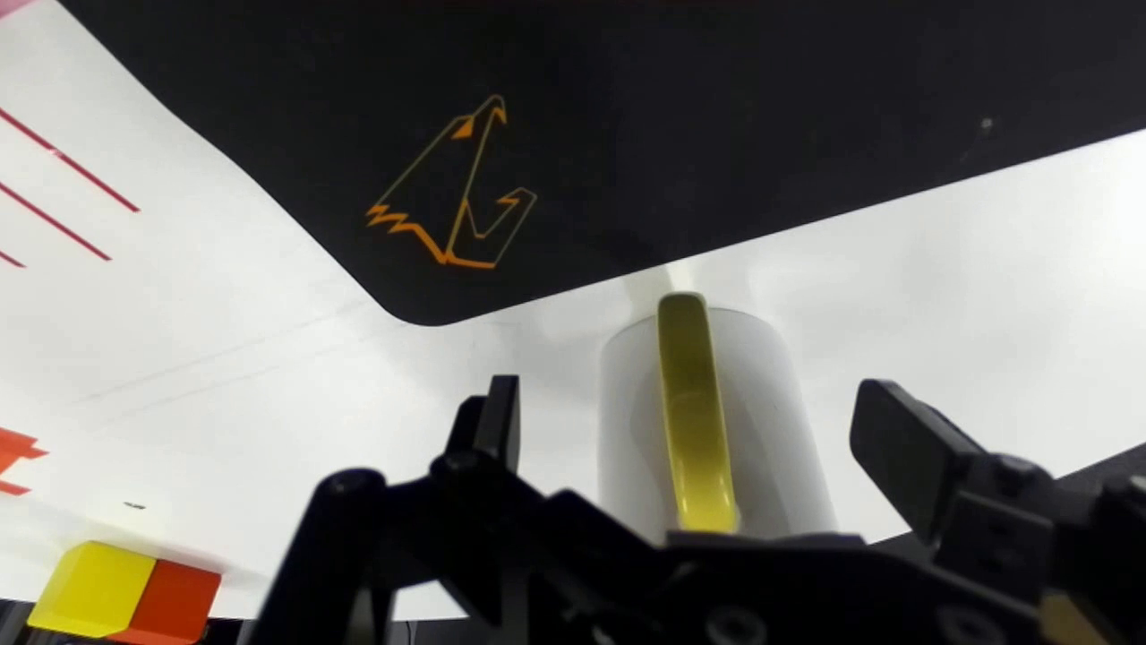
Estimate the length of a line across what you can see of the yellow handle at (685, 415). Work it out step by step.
Real span ~ 1.6 cm
Edge pixels: (663, 419), (723, 410)
Span in pixels = sqrt((723 - 663)**2 + (419 - 410)**2) = 61 px
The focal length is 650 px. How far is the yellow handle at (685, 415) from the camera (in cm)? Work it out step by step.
Distance from the camera = focal length * real span / span in pixels = 650 * 1.6 / 61 = 17.0 cm
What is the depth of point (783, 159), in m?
0.187
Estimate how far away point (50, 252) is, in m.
0.224
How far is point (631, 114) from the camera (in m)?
0.176
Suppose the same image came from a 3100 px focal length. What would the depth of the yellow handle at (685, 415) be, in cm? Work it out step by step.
Distance from the camera = focal length * real span / span in pixels = 3100 * 1.6 / 61 = 81.3 cm
